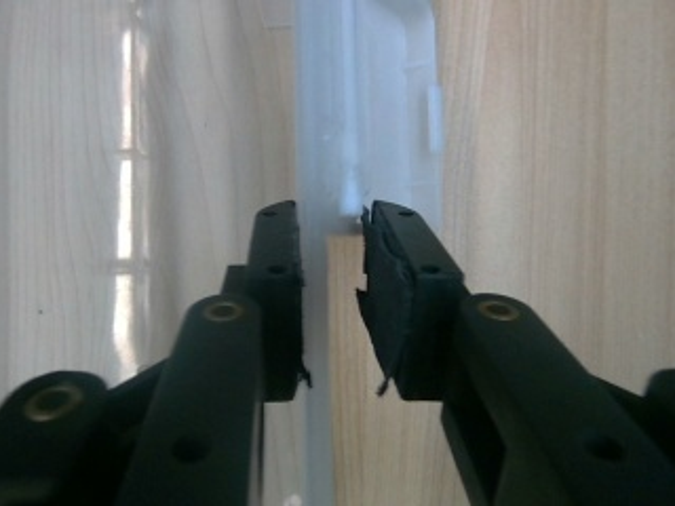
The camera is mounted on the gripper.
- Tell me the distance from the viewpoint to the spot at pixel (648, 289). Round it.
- Its depth is about 7 in.
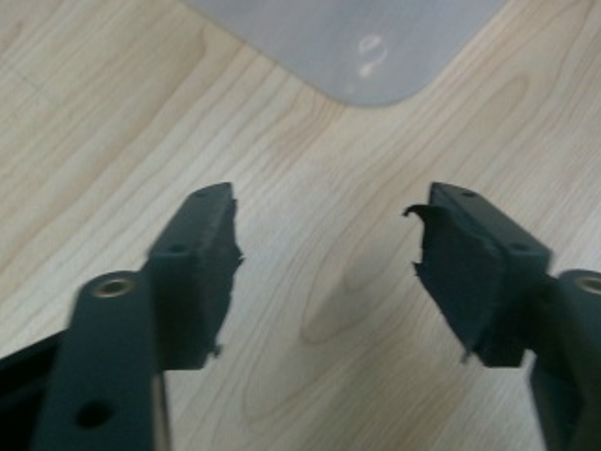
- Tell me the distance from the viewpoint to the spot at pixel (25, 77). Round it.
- Its depth is about 8 in.
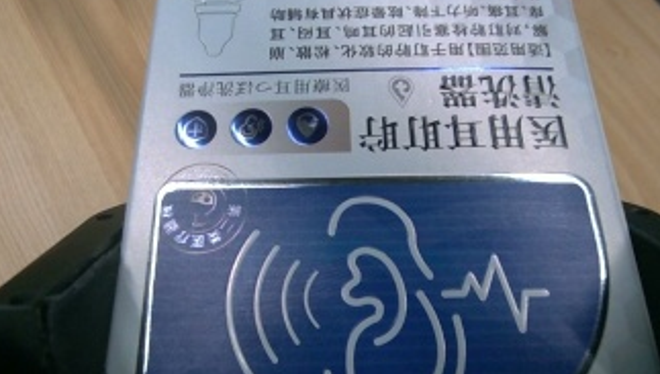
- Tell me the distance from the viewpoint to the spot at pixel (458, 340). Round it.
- Its depth is about 3 in.
